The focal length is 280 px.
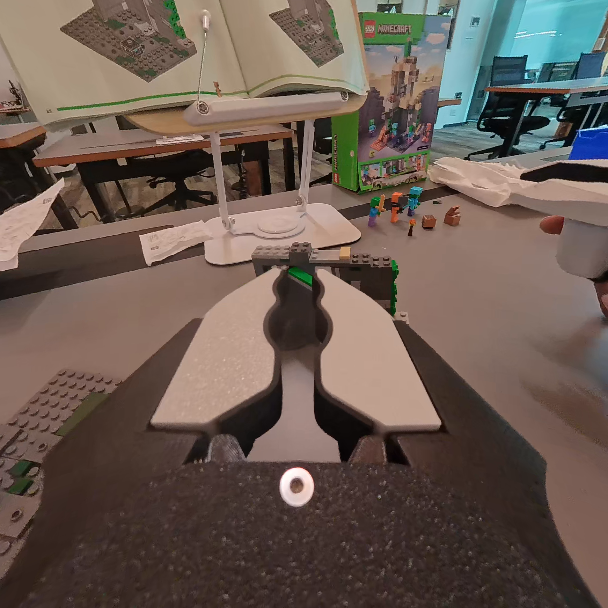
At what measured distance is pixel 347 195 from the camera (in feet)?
1.842

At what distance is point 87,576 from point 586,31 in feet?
22.424

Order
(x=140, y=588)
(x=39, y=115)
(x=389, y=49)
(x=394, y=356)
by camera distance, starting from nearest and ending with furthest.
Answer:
(x=140, y=588) → (x=394, y=356) → (x=39, y=115) → (x=389, y=49)

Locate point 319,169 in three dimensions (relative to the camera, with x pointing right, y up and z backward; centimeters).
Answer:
(17.9, 159.3, -325.1)

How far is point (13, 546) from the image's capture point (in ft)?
0.486

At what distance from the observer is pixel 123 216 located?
2383 millimetres

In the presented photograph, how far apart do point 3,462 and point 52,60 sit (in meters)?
0.304

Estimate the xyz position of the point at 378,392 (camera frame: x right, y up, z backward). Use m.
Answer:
(0.019, -0.022, -0.072)

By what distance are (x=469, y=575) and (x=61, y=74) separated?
1.228 ft

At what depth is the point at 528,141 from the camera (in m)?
3.856

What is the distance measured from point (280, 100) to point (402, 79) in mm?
314

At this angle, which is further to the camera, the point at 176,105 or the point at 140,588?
the point at 176,105

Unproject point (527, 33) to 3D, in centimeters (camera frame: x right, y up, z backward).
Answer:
(355.0, 431.4, -433.4)

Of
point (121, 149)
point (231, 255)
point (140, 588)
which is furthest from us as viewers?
point (121, 149)

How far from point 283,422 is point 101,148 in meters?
1.686

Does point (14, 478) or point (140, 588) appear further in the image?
point (14, 478)

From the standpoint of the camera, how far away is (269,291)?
0.357ft

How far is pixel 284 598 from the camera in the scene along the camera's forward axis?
0.130ft

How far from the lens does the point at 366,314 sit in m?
0.098

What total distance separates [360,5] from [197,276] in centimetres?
542.4

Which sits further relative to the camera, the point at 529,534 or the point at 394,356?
the point at 394,356

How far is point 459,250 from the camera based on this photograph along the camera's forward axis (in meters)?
0.375

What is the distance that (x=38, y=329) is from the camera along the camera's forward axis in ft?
0.927
